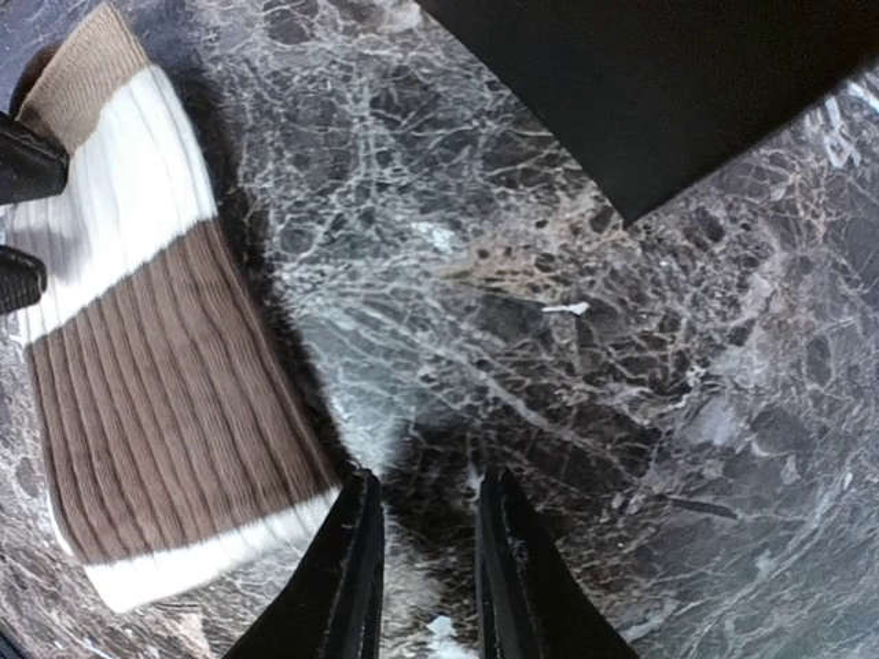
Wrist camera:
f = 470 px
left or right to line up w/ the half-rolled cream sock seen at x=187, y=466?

Left

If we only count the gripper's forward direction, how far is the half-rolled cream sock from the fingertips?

1.0 centimetres

